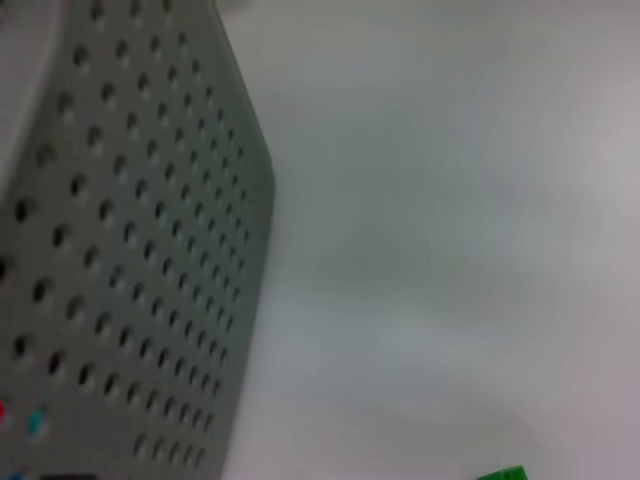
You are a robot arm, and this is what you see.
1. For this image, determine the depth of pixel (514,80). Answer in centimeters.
25.7
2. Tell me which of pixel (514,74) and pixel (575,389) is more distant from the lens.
pixel (514,74)
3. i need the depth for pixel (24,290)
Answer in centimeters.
10.0
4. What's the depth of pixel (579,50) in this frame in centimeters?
25.7
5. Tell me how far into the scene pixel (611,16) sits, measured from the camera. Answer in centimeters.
26.1
